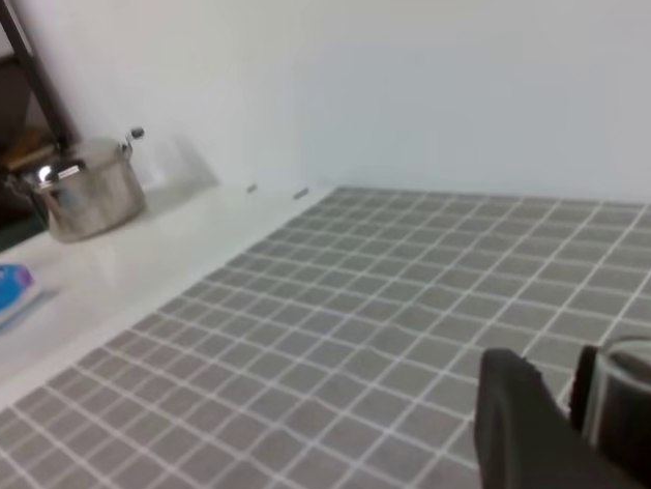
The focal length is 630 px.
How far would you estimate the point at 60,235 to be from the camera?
46.72 inches

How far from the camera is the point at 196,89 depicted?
1.17 metres

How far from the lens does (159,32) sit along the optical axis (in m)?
1.17

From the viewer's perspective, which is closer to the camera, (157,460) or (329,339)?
(157,460)

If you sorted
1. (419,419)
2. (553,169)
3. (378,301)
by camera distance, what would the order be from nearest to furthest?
1. (419,419)
2. (378,301)
3. (553,169)

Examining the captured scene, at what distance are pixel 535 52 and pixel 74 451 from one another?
62.1 cm

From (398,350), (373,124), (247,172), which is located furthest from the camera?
(247,172)

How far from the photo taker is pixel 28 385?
0.70 meters

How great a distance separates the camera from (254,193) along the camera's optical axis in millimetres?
1136

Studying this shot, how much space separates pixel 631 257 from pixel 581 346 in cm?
15.0

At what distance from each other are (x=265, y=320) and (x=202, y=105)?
0.62m

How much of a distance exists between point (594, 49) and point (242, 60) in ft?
1.88

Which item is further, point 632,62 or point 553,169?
point 553,169

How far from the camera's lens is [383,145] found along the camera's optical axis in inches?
36.43

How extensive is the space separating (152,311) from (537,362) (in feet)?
1.58

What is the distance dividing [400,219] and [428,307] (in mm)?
240

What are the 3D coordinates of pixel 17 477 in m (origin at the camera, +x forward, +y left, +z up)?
(0.551, 0.274, -0.206)

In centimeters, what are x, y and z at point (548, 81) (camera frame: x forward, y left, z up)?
(71.2, -24.6, 18.0)

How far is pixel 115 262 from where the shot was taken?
100.2cm

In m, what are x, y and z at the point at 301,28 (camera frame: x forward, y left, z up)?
(0.923, 0.035, 0.311)

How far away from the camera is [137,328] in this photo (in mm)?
760

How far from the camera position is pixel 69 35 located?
1.40 m
